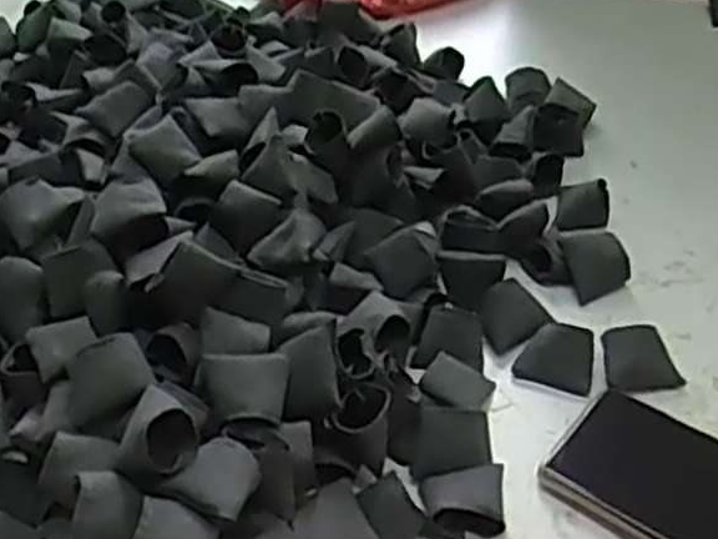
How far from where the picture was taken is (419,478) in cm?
51.2

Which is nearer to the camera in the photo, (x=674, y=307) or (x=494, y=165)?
(x=674, y=307)

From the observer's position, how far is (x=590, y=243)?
1.994ft

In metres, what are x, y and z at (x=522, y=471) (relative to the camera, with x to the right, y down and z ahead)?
(0.087, 0.107, 0.507)

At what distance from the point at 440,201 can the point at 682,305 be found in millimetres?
170

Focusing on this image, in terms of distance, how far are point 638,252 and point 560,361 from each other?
4.65 inches

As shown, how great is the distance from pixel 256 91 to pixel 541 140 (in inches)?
8.43

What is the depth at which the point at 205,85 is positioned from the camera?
661 mm

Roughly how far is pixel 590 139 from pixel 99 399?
424mm

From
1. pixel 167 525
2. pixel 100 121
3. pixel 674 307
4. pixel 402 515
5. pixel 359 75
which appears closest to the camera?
pixel 167 525

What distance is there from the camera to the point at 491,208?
629 millimetres

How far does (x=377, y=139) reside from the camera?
2.078 ft

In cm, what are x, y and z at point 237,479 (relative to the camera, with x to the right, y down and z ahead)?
(-5.7, 9.8, 44.5)

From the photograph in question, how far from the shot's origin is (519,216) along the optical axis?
603 millimetres

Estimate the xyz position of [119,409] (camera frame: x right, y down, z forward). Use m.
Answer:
(-0.125, 0.073, 0.492)

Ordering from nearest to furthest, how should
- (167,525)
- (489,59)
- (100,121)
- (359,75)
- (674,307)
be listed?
1. (167,525)
2. (674,307)
3. (100,121)
4. (359,75)
5. (489,59)

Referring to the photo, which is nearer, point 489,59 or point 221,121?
point 221,121

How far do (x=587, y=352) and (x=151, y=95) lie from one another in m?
0.34

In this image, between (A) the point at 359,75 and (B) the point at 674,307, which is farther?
(A) the point at 359,75

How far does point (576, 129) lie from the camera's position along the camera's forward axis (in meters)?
0.69

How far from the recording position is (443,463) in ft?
1.67

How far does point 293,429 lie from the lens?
1.590 ft

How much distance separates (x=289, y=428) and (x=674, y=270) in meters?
0.28
